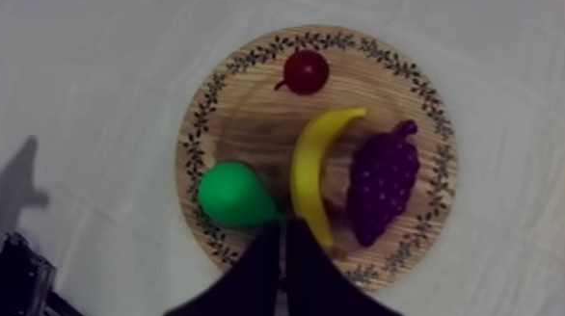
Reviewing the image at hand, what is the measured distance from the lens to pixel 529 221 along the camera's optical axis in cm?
36.0

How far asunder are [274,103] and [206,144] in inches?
3.40

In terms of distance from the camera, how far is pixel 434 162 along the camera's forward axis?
372 millimetres

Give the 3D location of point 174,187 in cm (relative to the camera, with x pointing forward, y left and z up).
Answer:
(41.2, 12.3, -3.3)

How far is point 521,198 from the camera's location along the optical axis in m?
0.365

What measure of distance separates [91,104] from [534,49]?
1.895 feet

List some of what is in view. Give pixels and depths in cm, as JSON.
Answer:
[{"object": "wooden board", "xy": [242, 125], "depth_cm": 41.0}, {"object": "small red fruit", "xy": [305, 71], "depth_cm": 37.2}, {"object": "banana", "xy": [314, 173], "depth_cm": 36.3}, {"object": "pear", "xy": [232, 195], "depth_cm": 34.8}]

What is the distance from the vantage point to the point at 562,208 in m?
0.356

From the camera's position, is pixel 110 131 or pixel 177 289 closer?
pixel 177 289

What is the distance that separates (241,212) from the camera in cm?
35.3

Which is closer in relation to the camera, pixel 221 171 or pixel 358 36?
pixel 221 171

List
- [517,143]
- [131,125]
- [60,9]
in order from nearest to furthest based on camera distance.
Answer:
1. [517,143]
2. [131,125]
3. [60,9]

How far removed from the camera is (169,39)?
0.440 meters

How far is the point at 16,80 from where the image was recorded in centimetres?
46.5

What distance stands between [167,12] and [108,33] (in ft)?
0.296

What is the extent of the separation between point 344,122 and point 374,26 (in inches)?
5.15

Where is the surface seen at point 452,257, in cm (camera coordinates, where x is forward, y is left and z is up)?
(36.5, -18.3, -10.8)

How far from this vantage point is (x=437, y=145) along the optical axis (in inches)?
14.73
